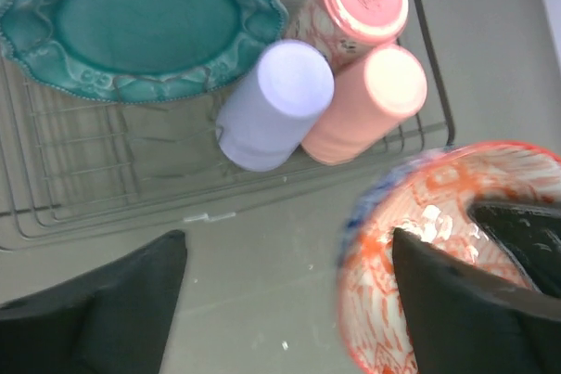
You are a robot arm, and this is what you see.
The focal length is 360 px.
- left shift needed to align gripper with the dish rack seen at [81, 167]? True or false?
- true
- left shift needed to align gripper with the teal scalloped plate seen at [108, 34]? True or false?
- true
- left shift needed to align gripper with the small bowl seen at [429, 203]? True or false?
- false
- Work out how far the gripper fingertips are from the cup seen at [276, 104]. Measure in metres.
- It measures 0.137 m.
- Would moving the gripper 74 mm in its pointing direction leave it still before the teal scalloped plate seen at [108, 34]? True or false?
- true
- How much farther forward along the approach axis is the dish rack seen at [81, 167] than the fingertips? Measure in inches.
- Approx. 6.4 in.
